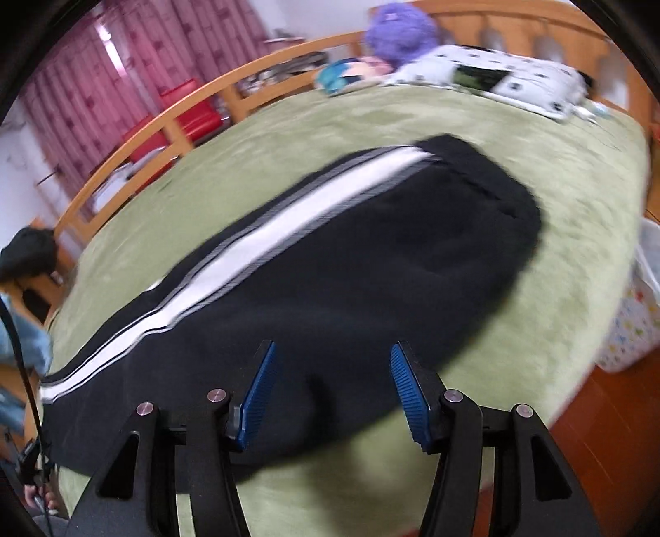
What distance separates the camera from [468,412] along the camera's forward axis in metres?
0.06

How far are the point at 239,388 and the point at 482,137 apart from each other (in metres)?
0.43

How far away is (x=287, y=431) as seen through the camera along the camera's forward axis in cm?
13.2

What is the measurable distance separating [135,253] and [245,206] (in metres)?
0.34

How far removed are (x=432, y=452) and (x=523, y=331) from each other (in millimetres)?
127

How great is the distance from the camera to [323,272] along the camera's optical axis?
0.19m

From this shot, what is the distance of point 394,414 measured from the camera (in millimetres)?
136

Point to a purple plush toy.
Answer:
(400,32)

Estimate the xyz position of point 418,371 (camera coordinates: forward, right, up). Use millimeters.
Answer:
(89, 31, -34)

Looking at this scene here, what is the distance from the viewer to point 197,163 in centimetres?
69.8

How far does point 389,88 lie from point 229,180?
60.0 cm

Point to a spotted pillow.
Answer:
(495, 78)

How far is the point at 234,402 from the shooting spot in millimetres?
71

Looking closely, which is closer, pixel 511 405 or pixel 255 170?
pixel 511 405

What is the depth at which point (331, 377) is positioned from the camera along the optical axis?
0.14 metres

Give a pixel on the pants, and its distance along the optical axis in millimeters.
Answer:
(330, 264), 192 millimeters

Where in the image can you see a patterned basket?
(635, 313)

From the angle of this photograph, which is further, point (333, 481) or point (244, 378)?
point (333, 481)

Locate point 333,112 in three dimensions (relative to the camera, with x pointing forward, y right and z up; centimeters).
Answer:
(57.6, -0.5, 45.2)

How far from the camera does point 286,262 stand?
0.666ft

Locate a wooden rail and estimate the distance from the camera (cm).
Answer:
(173, 120), 71.1 cm

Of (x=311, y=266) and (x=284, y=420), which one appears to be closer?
(x=284, y=420)
